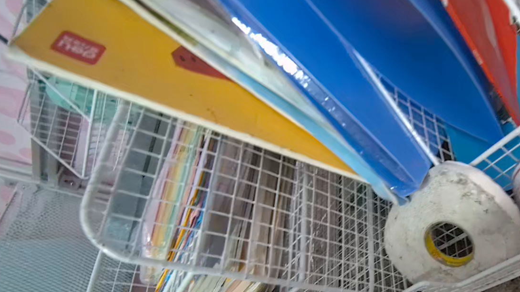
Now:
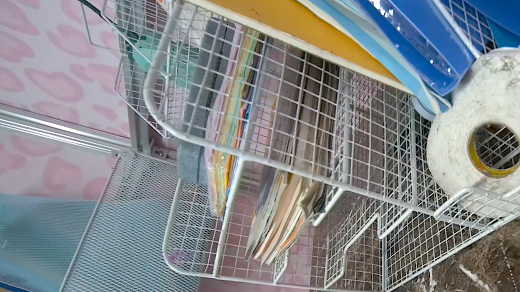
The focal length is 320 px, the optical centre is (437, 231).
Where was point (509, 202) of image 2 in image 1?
[462, 288]
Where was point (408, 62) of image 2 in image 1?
[368, 165]
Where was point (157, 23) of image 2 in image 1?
hidden
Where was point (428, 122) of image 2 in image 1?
[385, 201]
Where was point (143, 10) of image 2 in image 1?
hidden
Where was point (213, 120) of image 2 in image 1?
[153, 202]
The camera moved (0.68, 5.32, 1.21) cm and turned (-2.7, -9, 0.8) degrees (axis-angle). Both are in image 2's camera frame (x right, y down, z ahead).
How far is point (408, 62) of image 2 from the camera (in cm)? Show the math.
In image 1: (368, 165)
Lens distortion: small, but non-square pixels can throw off triangulation
Estimated depth ≈ 21.2 cm
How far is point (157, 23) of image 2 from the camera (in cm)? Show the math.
In image 1: hidden, so can't triangulate
Estimated depth ≈ 46.3 cm
